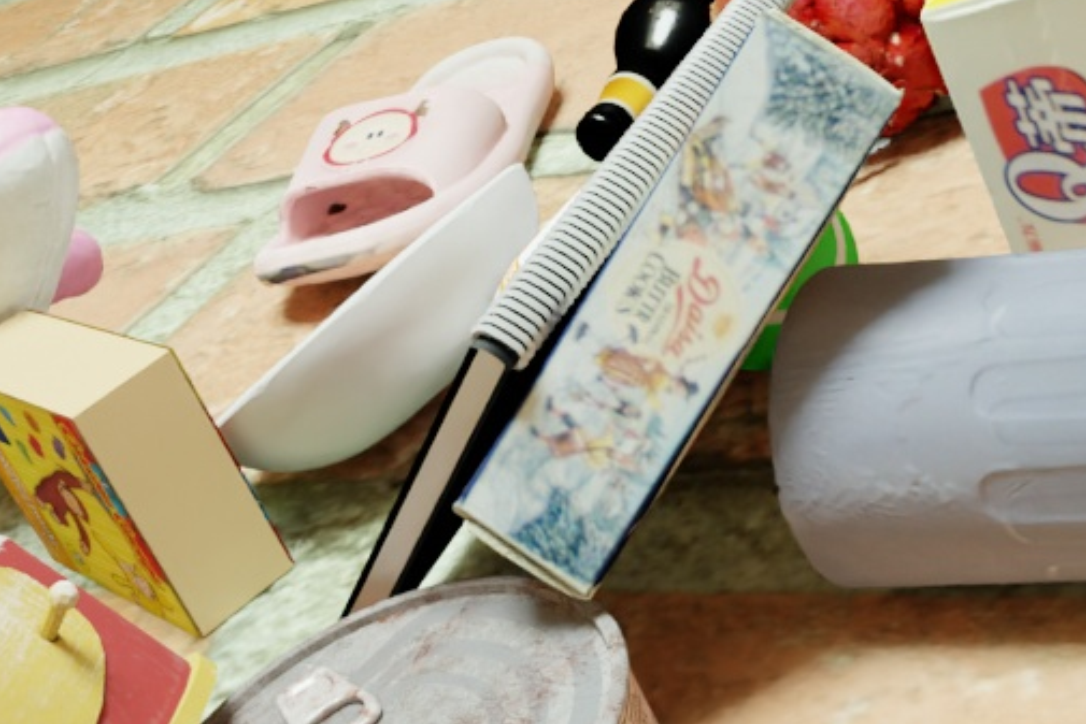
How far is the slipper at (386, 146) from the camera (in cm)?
90.5
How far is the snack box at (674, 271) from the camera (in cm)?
53.2
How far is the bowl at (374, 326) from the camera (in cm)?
69.4
